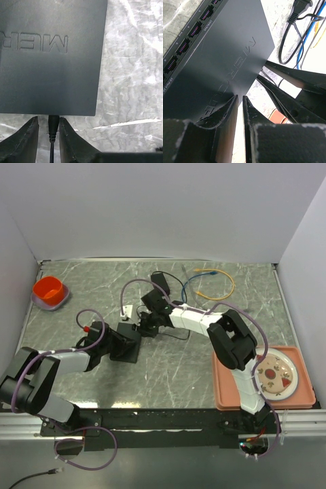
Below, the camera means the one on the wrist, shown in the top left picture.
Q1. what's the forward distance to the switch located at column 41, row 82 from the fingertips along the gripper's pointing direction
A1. 0.9 cm

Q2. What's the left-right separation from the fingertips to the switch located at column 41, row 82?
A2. left: 0.4 cm

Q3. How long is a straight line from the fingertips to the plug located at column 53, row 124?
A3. 0.7 cm

